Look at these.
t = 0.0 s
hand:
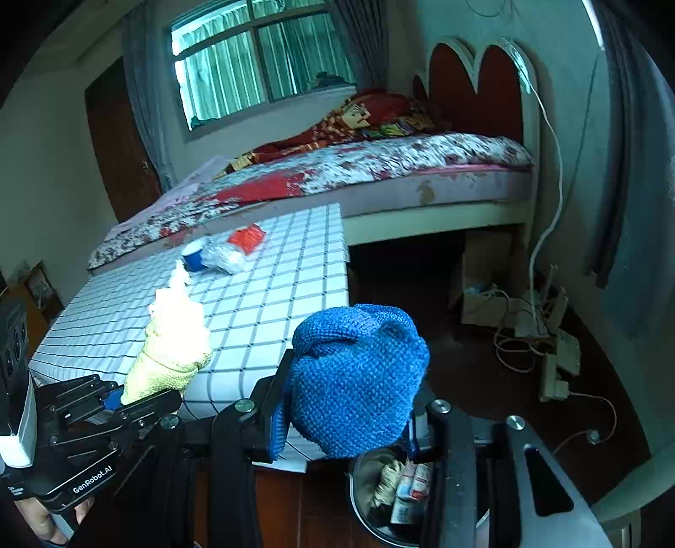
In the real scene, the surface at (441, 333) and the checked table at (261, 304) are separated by 629 mm, point to point.
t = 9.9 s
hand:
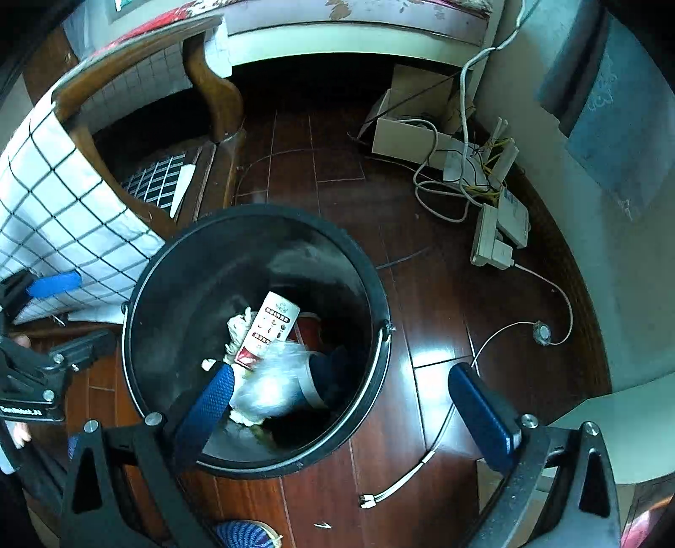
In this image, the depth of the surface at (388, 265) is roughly 490 mm.
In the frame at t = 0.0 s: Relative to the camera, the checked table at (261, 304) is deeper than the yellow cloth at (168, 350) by 227 mm.
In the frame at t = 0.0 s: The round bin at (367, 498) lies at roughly 403 mm from the camera.
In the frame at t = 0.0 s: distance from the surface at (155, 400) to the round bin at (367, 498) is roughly 482 mm
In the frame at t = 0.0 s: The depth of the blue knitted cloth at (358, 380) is 67 mm.
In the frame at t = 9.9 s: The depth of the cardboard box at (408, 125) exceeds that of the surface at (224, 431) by 300 mm.
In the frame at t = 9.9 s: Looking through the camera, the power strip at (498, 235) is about 465 mm away.
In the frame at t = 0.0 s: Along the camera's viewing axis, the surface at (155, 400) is 126 mm out.
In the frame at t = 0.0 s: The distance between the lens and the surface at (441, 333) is 792 mm.
